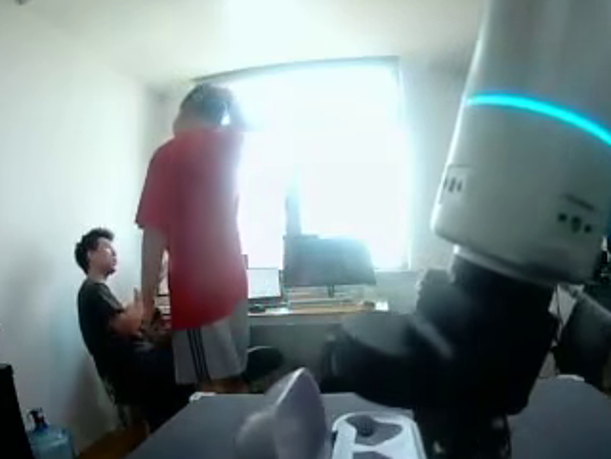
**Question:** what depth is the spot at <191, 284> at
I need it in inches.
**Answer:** Roughly 54.4 in from the viewpoint.

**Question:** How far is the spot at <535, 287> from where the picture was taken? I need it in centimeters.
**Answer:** Depth: 17.8 cm.

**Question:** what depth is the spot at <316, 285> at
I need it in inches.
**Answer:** Maybe 96.9 in.

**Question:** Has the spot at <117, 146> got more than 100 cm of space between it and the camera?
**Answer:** yes

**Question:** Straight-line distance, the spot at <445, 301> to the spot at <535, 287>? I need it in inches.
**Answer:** Looks like 1.9 in.

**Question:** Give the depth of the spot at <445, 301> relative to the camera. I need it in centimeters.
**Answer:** 20.1 cm from the camera.

